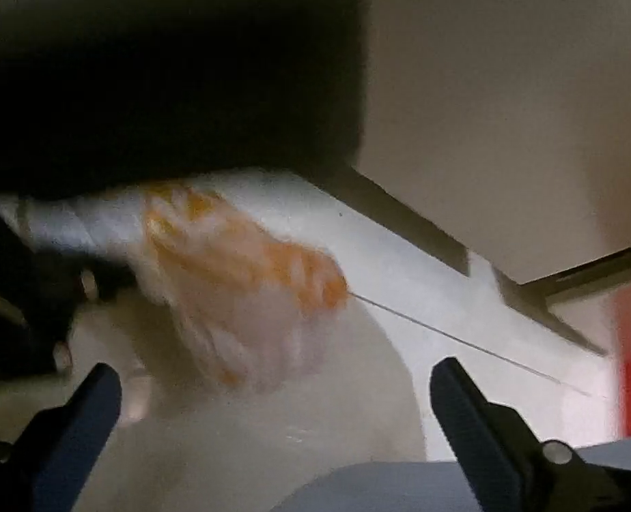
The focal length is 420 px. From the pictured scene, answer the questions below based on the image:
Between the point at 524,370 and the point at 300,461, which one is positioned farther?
the point at 524,370

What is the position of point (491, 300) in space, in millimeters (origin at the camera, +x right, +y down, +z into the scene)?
(149, 38, 332)

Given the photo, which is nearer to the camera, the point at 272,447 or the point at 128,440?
the point at 128,440

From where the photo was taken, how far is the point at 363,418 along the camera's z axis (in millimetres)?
222

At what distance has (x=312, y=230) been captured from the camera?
0.235 m

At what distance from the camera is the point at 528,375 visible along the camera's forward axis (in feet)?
1.170

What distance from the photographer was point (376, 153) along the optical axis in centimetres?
20.1

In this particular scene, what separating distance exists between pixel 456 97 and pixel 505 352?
0.254 meters

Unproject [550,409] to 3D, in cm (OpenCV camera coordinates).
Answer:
(25.6, 16.3, 37.9)

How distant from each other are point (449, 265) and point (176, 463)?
0.759 ft

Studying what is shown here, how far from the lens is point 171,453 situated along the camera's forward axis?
0.490ft

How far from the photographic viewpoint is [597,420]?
1.552 feet

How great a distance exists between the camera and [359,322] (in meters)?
0.237

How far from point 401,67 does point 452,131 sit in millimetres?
43

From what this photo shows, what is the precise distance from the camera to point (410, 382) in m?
0.253

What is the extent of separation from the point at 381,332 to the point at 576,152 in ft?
0.490

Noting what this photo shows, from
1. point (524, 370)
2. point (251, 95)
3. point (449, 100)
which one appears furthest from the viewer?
point (524, 370)

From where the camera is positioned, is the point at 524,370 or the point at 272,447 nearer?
the point at 272,447

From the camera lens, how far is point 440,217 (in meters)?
0.242

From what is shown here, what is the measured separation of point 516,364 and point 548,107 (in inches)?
10.43

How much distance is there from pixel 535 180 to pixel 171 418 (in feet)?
0.678

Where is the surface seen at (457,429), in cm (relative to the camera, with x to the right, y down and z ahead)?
(3.6, 4.3, 9.5)

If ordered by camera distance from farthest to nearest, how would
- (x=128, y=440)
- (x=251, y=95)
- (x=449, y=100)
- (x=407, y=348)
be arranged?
(x=407, y=348) > (x=449, y=100) > (x=128, y=440) > (x=251, y=95)
